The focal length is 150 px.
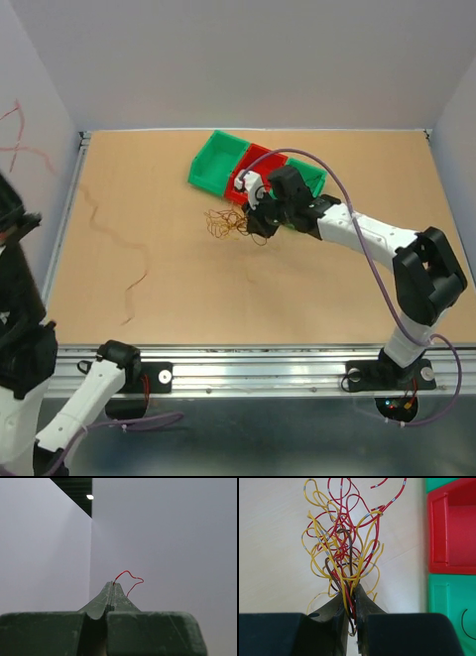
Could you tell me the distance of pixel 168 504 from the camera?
0.71 m

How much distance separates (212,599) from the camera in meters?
0.69

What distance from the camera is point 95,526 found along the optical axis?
2.548ft

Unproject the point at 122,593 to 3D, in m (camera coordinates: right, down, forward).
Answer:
(0.002, 0.018, 0.110)

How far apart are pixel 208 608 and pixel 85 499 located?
3264mm

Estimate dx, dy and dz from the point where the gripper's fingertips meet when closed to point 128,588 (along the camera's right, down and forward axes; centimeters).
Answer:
(5.1, 8.3, 59.9)

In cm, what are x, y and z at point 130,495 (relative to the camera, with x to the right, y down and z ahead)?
(5.5, -37.8, 74.6)

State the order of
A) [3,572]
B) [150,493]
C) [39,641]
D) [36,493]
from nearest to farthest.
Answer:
[39,641] < [3,572] < [36,493] < [150,493]

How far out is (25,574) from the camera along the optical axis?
0.39 metres

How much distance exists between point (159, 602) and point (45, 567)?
54.3cm

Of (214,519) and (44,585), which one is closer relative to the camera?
(44,585)

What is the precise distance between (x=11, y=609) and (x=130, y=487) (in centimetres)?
72.9

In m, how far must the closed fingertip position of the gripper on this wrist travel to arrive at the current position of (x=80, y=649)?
0.11

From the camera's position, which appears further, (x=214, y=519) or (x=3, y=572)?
(x=214, y=519)

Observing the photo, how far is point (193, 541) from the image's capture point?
68.7cm

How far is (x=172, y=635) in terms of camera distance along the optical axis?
1.18 inches

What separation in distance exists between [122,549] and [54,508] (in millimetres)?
362

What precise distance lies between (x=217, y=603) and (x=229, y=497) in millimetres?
494

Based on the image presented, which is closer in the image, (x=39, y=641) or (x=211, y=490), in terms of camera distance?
(x=39, y=641)

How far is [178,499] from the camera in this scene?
0.70 metres

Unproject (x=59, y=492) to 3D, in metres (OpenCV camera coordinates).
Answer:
(-0.224, -0.282, 0.534)

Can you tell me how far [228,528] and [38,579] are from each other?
31.63 inches

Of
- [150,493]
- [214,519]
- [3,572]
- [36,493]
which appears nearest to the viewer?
[3,572]

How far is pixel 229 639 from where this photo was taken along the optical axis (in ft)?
2.28

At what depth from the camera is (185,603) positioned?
0.71 meters

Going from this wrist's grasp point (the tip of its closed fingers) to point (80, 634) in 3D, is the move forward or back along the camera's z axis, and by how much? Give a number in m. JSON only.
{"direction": "back", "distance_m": 0.113}

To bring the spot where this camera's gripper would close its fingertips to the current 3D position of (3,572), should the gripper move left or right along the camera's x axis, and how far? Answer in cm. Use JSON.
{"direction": "left", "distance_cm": 26.4}
